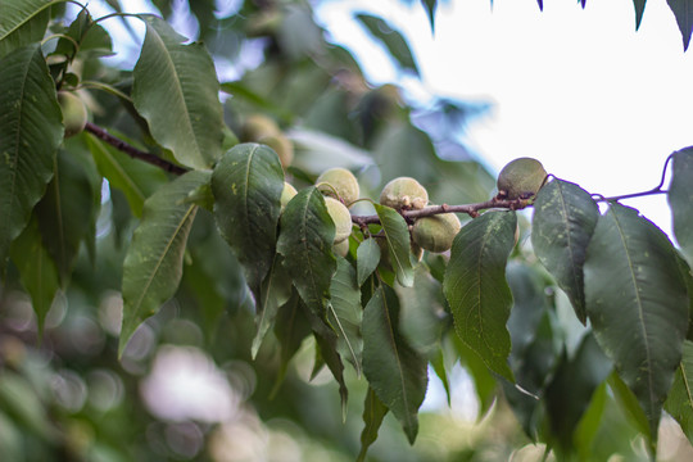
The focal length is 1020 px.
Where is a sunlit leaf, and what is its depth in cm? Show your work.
Location: (638, 304)
Edge pixels: (617, 204), (656, 438)
Apparent span = √((656 - 617)² + (438 - 204)²) = 237 px
True span ≈ 11.0 cm
Depth = focal length × true span / apparent span = 1020 × 11.0 / 237 = 47.3 cm
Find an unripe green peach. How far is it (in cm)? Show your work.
Location: (404, 194)
Edge pixels: (380, 193), (427, 195)
Apparent span = √((427 - 380)² + (195 - 193)²) = 47 px
True span ≈ 2.7 cm
Depth = focal length × true span / apparent span = 1020 × 2.7 / 47 = 58.6 cm
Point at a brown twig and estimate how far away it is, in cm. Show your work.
Location: (449, 209)
Edge pixels: (352, 220), (530, 202)
Apparent span = √((530 - 352)² + (220 - 202)²) = 179 px
True span ≈ 9.7 cm
Depth = focal length × true span / apparent span = 1020 × 9.7 / 179 = 55.3 cm
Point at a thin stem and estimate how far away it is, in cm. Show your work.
Location: (134, 150)
Edge pixels: (85, 126), (182, 173)
Apparent span = √((182 - 85)² + (173 - 126)²) = 108 px
True span ≈ 7.1 cm
Depth = focal length × true span / apparent span = 1020 × 7.1 / 108 = 67.1 cm
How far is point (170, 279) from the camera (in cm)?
59.5
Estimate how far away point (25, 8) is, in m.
0.603
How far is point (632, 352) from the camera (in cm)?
47.1
